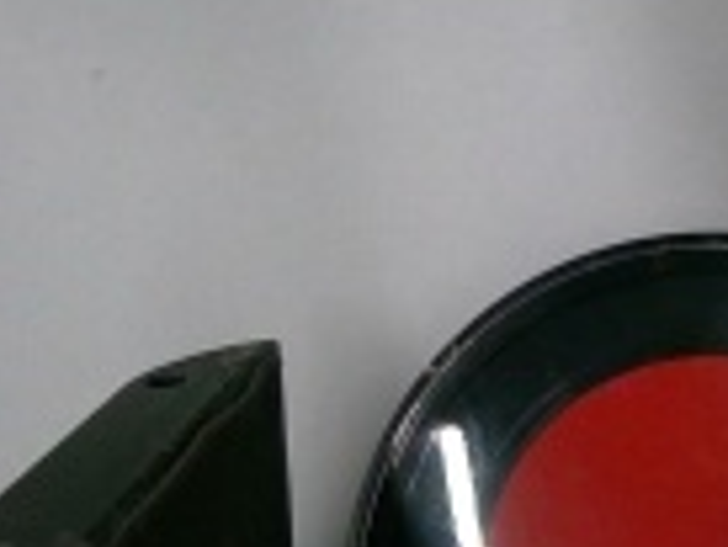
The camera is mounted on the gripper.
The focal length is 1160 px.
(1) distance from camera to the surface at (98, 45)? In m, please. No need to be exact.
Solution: Around 0.13 m.
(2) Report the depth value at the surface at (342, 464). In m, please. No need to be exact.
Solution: The depth is 0.11 m.
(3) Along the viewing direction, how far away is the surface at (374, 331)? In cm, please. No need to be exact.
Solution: It's 11 cm away.
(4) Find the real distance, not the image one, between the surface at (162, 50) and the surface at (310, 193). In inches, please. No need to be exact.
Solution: I get 1 in.
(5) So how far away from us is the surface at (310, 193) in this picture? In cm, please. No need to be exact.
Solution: Roughly 12 cm from the viewpoint.
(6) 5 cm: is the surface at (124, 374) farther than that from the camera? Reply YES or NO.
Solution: YES
